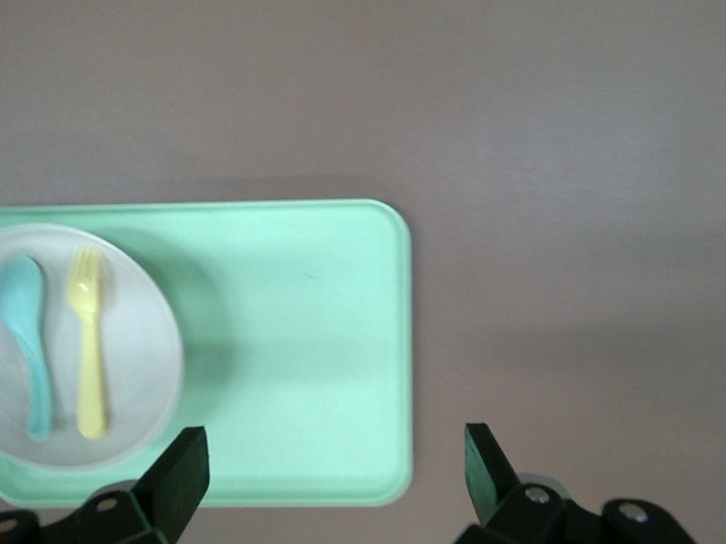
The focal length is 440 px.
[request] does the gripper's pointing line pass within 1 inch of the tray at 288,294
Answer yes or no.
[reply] no
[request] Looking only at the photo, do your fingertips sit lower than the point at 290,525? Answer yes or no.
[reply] no
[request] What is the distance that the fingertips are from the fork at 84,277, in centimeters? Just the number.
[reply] 29.7
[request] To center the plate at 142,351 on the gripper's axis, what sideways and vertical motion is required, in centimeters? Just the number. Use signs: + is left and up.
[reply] 17.9, -3.1
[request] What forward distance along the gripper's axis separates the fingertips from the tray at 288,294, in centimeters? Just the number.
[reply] 21.0
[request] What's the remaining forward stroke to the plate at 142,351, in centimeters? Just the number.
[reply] 20.9
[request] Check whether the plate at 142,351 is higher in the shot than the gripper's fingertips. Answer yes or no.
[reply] yes
